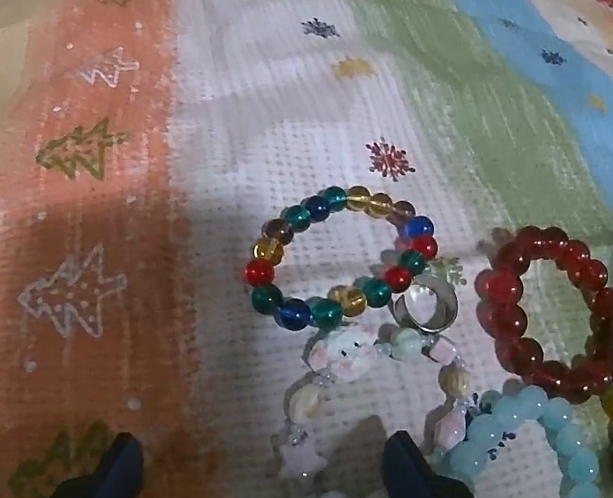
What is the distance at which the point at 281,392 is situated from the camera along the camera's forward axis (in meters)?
0.122

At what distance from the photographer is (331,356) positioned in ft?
0.425

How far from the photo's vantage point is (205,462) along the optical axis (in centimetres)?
10.8

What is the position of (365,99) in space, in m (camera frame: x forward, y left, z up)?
(0.202, -0.030, 0.074)

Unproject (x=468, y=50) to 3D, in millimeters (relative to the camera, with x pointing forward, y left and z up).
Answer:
(255, -110, 139)

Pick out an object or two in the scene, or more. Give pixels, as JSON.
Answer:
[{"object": "multicolour bead bracelet", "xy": [277, 243]}, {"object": "dark red bead bracelet", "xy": [507, 292]}, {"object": "light blue bead bracelet", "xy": [570, 445]}, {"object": "silver ring", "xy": [430, 313]}, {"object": "pastel charm bracelet", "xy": [305, 452]}]

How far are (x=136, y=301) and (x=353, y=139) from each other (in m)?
0.113

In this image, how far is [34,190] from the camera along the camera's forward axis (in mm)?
153

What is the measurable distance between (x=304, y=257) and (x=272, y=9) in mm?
192

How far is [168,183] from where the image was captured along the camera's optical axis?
0.525ft

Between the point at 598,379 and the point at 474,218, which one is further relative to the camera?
the point at 474,218

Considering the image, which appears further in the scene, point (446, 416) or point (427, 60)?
point (427, 60)

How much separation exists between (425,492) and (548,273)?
0.119 meters

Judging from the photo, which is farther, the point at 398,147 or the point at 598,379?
the point at 398,147

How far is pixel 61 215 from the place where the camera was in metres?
0.148

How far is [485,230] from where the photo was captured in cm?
16.9

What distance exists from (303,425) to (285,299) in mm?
40

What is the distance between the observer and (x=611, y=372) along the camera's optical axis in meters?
0.135
